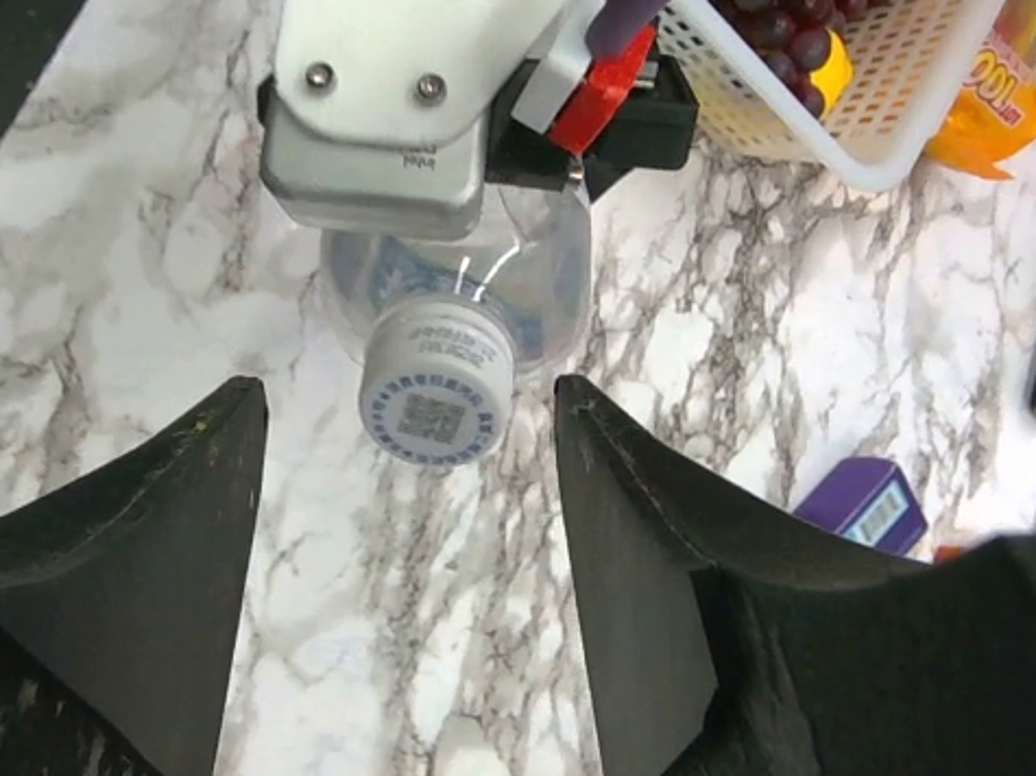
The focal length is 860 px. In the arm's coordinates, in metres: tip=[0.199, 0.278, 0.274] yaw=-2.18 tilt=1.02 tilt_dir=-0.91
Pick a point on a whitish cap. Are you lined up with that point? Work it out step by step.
Whitish cap: pixel (437, 386)
Where the gripper would land if lowered straight down: (383, 396)
Offset right in the image ~ 0.009 m
Offset up in the image ~ 0.001 m
Image right, in the arm's axes = (cos(yaw), sin(yaw)) = (cos(-2.18), sin(-2.18)) = (-0.572, -0.820)
Image up, in the arm's axes = (-sin(yaw), cos(yaw)) = (0.820, -0.572)
Move = offset right * image right + offset up * image up = 0.009 * (-0.572, -0.820) + 0.001 * (0.820, -0.572) = (-0.004, -0.008) m
Target = tip + move = (0.199, 0.278) + (-0.004, -0.008) = (0.195, 0.270) m
Distance to move = sqrt((-0.004)**2 + (-0.008)**2) = 0.009 m
Lined up (within 0.02 m)? 0.009 < 0.02, so yes
